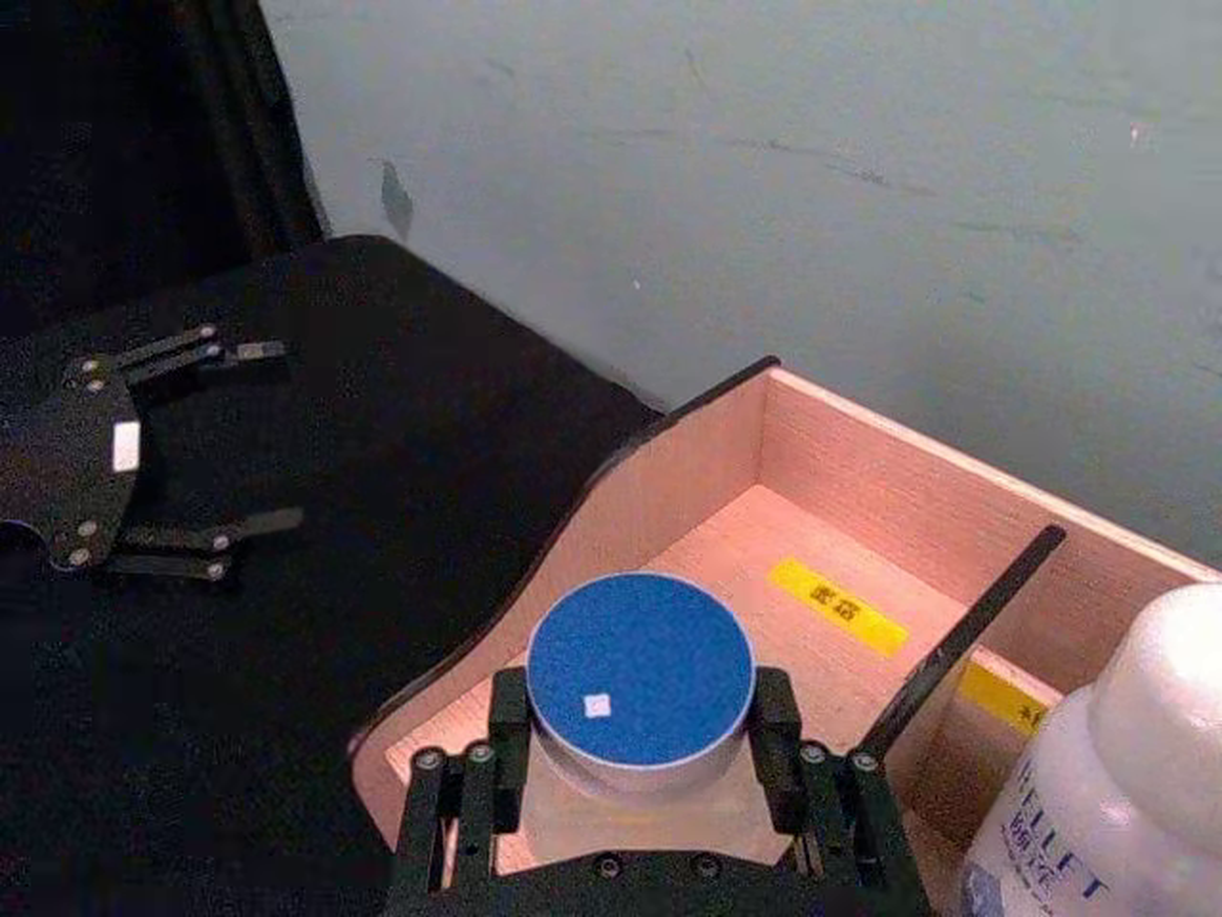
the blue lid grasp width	44mm
